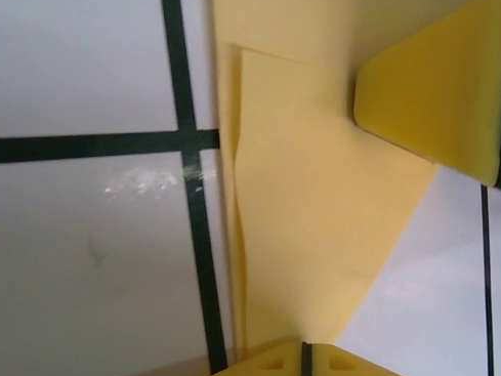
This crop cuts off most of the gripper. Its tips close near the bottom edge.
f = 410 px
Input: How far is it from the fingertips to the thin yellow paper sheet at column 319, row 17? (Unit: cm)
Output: 8.1 centimetres.
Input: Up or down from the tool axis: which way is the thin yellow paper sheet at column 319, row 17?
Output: Up.
